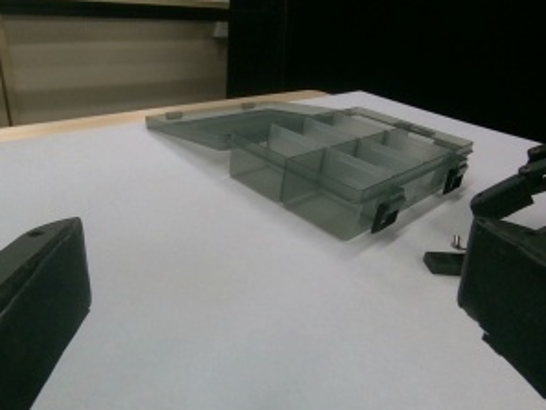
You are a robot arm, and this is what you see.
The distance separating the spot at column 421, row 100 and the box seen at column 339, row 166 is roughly 903 mm.
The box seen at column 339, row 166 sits 323 mm from the camera.
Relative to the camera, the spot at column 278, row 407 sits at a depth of 166 mm.
